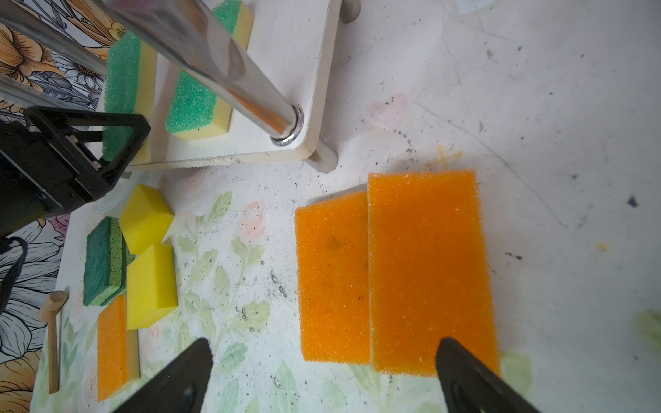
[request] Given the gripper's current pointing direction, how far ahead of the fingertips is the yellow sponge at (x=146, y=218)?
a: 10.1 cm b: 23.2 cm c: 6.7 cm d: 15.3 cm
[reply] b
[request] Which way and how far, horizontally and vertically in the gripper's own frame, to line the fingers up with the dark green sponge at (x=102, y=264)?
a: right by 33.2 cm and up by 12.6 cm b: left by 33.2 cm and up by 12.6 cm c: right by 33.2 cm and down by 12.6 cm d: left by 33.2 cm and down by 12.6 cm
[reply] d
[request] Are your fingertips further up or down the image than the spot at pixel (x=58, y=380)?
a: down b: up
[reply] b
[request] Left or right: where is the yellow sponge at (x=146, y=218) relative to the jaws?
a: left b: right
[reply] a
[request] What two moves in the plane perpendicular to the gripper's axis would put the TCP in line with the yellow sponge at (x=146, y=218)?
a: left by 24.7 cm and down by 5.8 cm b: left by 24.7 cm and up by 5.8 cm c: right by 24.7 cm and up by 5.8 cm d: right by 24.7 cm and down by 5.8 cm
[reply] a
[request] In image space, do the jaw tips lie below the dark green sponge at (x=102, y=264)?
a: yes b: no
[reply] a
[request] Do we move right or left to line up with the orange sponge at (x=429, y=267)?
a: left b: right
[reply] b
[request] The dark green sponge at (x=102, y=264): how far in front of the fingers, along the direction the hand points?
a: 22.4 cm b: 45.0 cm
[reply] a
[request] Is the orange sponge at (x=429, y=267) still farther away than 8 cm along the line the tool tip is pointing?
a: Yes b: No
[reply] b
